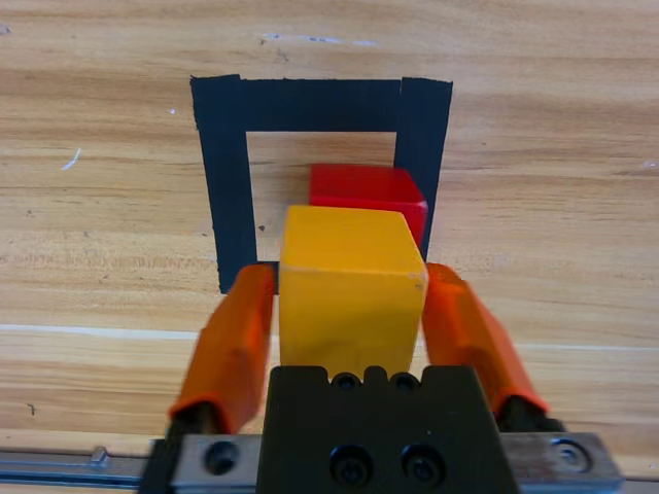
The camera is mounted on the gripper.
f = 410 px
the yellow cube at pixel 350,286 range from camera	10.6 cm
the red cube at pixel 368,192 distance from the point at 98,93	11.7 cm
lens-to-red cube at pixel 368,192 distance	14.2 cm
viewer distance to the point at 98,93	16.2 cm
closer one (the point at 16,327, the point at 608,260)	the point at 608,260
